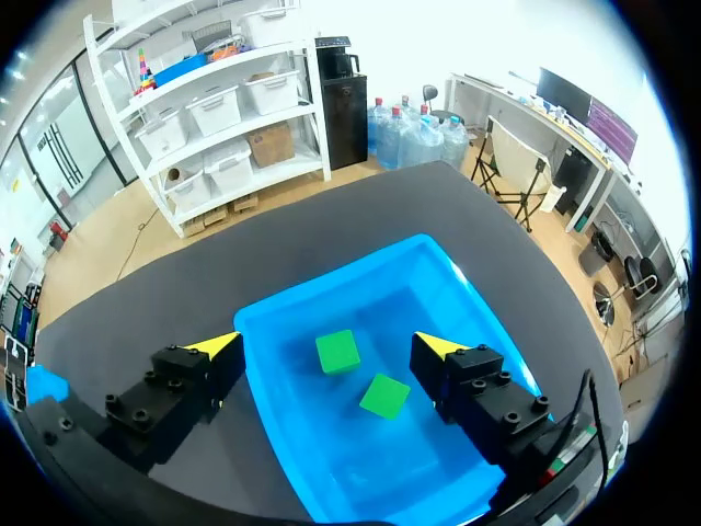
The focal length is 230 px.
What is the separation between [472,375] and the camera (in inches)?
2.57

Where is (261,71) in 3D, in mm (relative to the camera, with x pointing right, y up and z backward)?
(-511, 1257, -1151)

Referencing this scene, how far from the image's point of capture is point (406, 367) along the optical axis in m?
0.182

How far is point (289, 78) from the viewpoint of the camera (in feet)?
3.105

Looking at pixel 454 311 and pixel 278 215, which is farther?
pixel 278 215

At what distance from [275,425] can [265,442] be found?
3.18 inches

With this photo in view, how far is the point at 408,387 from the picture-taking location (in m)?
0.146

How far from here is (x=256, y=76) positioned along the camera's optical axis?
0.956 m

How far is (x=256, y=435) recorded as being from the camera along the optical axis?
15.4cm

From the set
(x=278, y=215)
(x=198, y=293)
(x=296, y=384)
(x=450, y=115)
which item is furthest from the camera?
(x=450, y=115)

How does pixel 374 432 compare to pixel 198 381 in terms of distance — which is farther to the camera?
pixel 374 432

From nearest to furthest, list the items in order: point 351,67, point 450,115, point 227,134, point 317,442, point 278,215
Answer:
1. point 317,442
2. point 278,215
3. point 227,134
4. point 351,67
5. point 450,115

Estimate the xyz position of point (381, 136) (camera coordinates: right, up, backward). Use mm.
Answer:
(316, 823, -1433)

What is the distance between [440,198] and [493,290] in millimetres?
161

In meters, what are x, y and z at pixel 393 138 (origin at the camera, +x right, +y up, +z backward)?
(0.380, 0.769, -1.355)

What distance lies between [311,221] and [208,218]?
1362 millimetres

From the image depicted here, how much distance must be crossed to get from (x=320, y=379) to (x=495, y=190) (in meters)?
1.744

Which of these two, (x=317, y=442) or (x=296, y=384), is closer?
(x=317, y=442)

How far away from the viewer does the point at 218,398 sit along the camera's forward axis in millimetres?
73

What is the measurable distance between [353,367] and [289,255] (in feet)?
0.501

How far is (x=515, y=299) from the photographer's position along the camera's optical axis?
0.210 meters

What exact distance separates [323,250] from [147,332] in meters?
0.264

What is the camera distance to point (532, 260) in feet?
0.780
